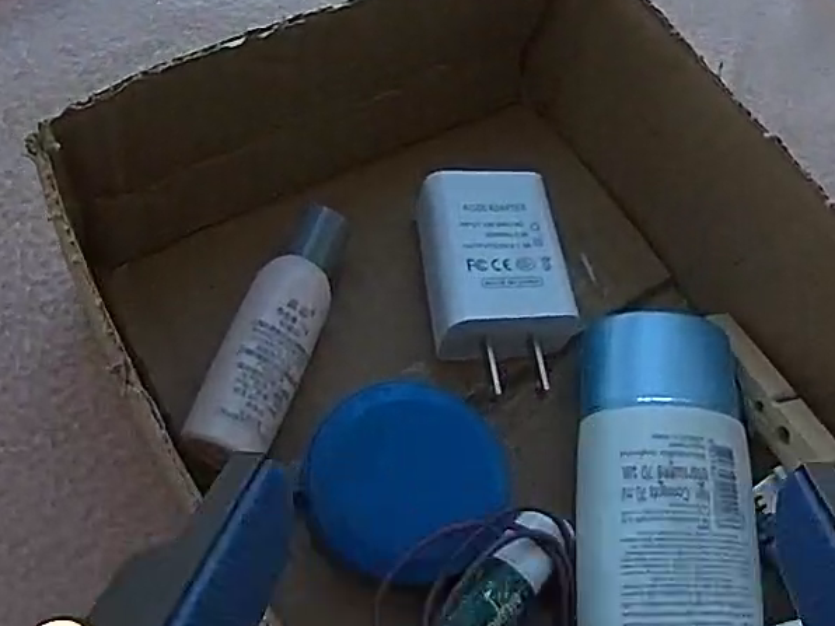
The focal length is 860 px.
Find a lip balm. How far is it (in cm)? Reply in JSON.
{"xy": [475, 614], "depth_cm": 18.1}
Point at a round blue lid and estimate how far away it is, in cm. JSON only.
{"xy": [408, 474], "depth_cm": 19.5}
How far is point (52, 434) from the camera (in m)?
0.188
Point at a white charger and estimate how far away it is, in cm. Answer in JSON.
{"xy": [496, 263], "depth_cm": 22.0}
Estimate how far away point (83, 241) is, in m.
0.196
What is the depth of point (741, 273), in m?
0.249
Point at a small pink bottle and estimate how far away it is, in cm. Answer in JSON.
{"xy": [265, 348], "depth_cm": 19.2}
